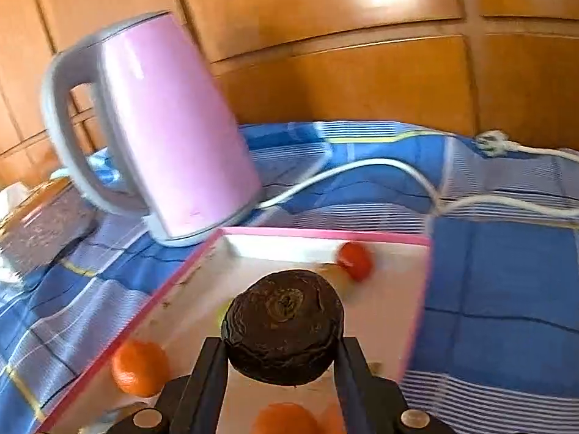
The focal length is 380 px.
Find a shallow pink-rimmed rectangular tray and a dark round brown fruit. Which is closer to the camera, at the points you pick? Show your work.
Shallow pink-rimmed rectangular tray: pixel (177, 317), depth ≈ 28.3 cm
Dark round brown fruit: pixel (282, 328), depth ≈ 11.7 cm
Comparison: 11.7 < 28.3
Answer: dark round brown fruit
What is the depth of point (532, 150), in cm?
33.8
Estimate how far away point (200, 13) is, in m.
0.461
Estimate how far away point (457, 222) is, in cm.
27.8
